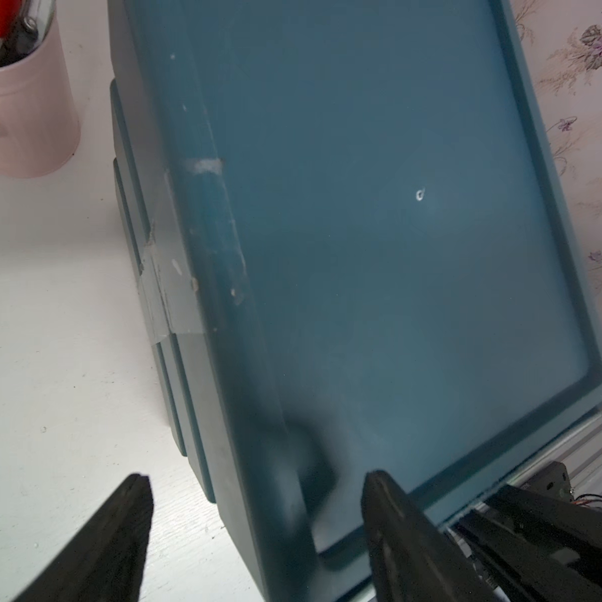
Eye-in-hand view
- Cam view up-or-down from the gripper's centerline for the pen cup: up
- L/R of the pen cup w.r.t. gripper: left
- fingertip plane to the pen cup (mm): 171
